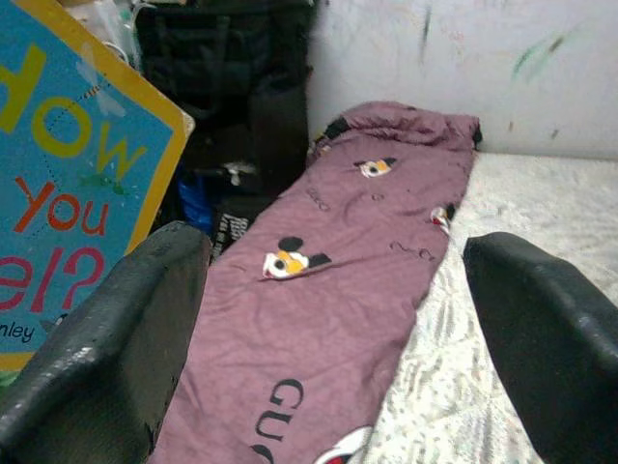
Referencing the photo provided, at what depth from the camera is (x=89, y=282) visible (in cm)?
23.7

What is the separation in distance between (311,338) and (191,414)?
0.679ft

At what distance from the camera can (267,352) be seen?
58.4cm

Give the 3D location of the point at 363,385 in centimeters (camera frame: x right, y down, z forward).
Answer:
(7.0, 20.4, 50.9)

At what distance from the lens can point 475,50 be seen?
3.792 ft

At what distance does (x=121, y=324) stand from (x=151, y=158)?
231 mm

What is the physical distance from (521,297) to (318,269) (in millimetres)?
683

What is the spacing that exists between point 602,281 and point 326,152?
83.4 centimetres

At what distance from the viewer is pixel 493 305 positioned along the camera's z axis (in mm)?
90

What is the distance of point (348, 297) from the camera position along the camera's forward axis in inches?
26.56

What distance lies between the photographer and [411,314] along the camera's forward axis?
2.096ft

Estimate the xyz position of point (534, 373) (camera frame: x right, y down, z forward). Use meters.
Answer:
(0.043, 0.028, 0.075)

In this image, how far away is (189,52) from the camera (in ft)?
3.431

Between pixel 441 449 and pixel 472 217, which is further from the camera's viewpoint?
pixel 472 217

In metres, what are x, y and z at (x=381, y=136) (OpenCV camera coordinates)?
(0.238, -0.298, 1.286)

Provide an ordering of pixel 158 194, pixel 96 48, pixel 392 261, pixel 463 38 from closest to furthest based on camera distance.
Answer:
pixel 96 48 → pixel 158 194 → pixel 392 261 → pixel 463 38

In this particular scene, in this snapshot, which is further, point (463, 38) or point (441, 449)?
point (463, 38)

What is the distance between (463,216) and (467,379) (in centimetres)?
46.8

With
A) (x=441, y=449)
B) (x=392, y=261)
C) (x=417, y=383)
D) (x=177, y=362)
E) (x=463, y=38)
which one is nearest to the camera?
(x=177, y=362)

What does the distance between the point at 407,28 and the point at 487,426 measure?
1120 mm

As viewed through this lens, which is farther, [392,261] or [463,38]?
[463,38]

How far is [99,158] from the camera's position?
0.763 ft

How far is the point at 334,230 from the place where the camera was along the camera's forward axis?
869 mm
